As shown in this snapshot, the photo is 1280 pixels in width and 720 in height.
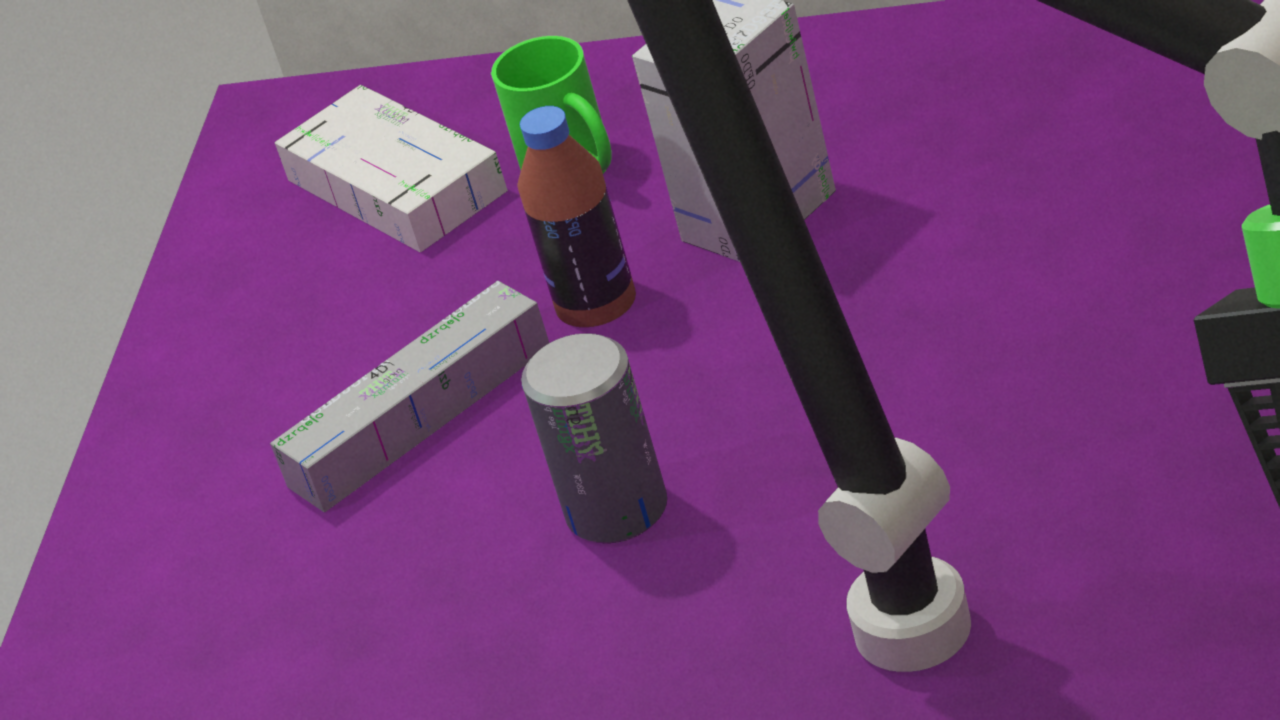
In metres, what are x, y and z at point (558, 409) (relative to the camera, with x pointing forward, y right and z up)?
(1.820, -0.049, -0.030)

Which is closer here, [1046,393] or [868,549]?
[868,549]

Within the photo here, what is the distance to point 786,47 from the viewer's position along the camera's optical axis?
2.03m

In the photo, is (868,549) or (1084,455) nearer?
(868,549)

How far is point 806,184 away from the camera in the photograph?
2093 mm

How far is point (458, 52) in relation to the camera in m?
2.55

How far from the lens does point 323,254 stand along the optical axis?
86.60 inches

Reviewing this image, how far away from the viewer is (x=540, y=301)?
6.888ft

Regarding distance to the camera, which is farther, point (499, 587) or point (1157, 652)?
point (499, 587)

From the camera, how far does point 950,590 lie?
174.5cm

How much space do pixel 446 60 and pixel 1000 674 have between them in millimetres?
832

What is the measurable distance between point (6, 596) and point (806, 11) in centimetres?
110.8

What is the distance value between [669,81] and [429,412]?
0.51m

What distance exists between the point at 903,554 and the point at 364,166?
65.8 cm

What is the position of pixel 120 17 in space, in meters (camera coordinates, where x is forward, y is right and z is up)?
(3.920, -0.669, 0.441)

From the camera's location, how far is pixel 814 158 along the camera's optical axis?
2.09m

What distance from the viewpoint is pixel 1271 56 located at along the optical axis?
1.40m
